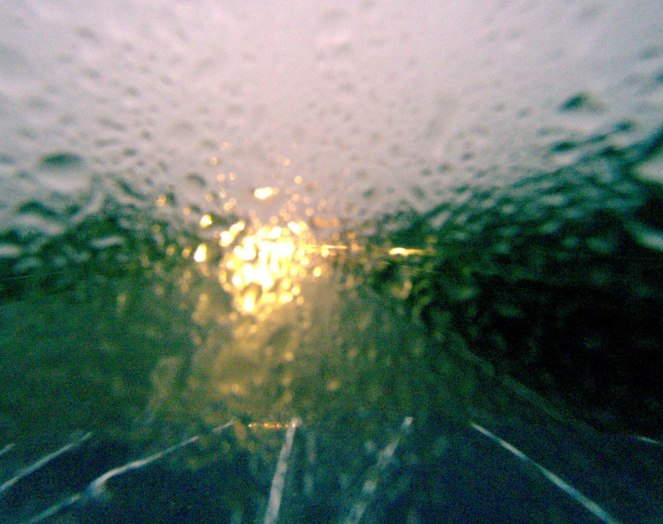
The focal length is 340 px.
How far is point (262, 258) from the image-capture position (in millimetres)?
30653

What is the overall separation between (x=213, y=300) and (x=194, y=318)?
2547 millimetres

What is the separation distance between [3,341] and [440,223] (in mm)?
48223

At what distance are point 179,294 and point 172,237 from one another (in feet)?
106

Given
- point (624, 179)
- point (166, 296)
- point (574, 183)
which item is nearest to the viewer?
point (166, 296)

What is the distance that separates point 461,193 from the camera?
5264 centimetres

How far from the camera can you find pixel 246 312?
8.29 m

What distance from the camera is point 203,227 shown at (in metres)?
52.7

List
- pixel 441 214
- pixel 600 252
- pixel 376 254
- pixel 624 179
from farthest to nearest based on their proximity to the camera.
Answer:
pixel 441 214, pixel 624 179, pixel 600 252, pixel 376 254

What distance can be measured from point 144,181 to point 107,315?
836 inches

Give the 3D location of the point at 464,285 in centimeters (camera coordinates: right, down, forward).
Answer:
(258, 45, 716)

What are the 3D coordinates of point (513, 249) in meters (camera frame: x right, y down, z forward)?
(14.91, -1.07, 30.39)

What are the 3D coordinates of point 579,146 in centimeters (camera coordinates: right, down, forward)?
(2117, -1013, 3180)

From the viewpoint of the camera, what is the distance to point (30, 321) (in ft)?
25.2

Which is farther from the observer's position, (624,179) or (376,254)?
(624,179)

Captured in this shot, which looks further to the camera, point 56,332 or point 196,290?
point 196,290

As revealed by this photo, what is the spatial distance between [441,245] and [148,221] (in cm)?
3784

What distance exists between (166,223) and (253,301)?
28.5 m

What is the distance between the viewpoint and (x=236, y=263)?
30588 mm

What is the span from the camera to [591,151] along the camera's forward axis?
1094 inches

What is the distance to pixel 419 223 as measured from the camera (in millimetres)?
53277

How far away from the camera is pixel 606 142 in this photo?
95.1 feet

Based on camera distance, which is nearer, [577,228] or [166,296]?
[166,296]
